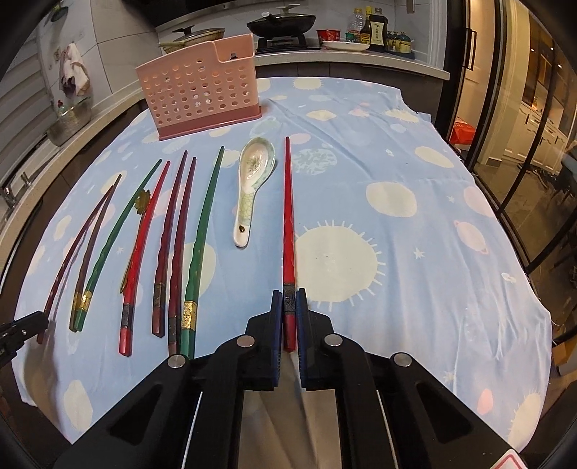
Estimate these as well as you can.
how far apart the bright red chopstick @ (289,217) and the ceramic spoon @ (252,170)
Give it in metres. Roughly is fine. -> Roughly 0.07 m.
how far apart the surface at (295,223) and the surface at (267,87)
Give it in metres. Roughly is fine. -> Roughly 0.41 m.
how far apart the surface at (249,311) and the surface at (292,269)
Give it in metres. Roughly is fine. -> Roughly 0.04 m.
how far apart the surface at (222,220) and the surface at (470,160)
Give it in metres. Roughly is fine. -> Roughly 0.96 m.
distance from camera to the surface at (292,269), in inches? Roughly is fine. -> Roughly 6 in.
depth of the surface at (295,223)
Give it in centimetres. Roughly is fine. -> Roughly 17 cm.
